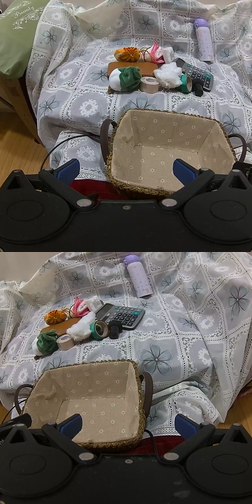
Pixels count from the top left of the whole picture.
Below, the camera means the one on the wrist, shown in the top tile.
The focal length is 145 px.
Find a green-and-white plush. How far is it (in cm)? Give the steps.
Position in the image: (124, 78)
Edges: (108, 79), (140, 79)
Size in pixels = 140 - 108 = 32 px
Physical size ≈ 7.5 cm
Depth = focal length · physical size / size in pixels = 145 · 7.5 / 32 = 34.0 cm
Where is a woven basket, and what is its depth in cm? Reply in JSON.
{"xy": [219, 127], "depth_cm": 28.8}
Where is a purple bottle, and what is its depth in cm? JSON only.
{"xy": [204, 42], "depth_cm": 44.9}
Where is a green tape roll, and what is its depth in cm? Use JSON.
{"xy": [186, 83], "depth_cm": 32.6}
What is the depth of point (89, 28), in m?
0.53
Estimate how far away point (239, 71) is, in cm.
41.8
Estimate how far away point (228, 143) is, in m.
0.25
